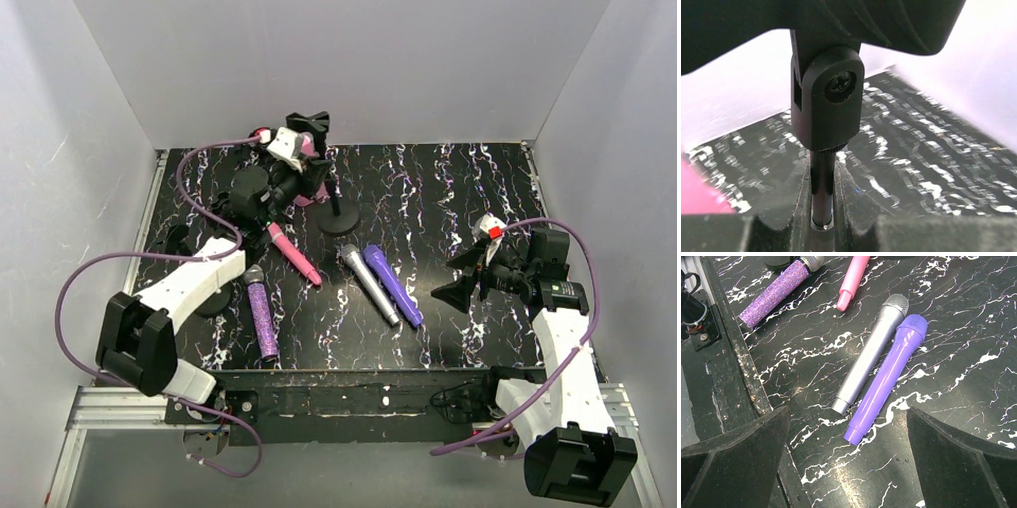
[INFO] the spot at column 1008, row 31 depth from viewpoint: 63.0 centimeters
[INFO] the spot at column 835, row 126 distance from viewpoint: 8.6 centimeters
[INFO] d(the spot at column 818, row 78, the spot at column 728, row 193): 46.2 centimeters
